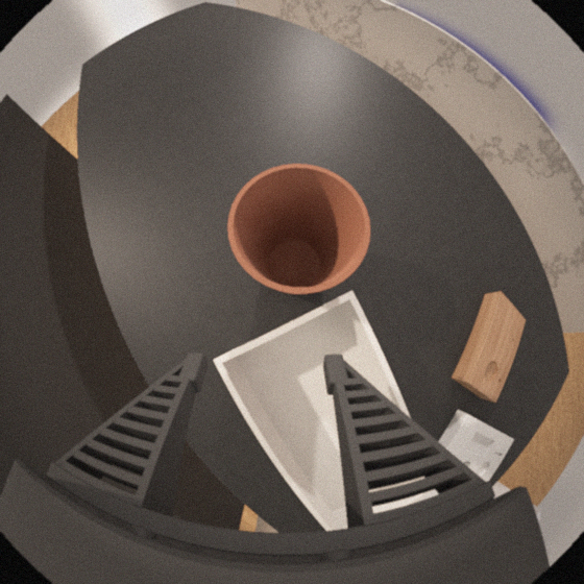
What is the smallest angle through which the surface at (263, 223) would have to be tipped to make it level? About 83 degrees.
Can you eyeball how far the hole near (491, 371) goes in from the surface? About 0.006m.
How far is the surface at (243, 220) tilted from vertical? About 7 degrees.
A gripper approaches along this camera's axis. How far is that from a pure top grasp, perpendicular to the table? About 7 degrees.
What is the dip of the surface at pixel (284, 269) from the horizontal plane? About 0 degrees.
